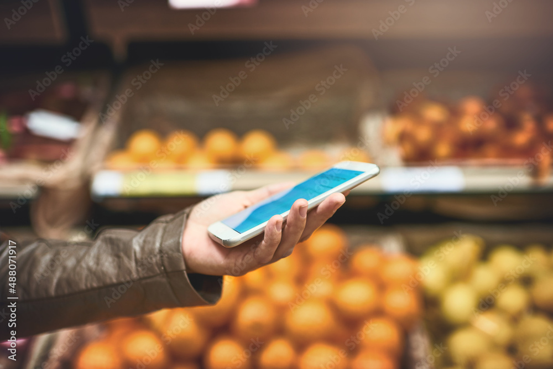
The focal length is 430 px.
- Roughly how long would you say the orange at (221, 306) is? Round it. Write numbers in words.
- three inches
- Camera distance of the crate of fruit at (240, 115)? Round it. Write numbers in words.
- thirty-four inches
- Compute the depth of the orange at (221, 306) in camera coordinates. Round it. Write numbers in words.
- twenty-one inches
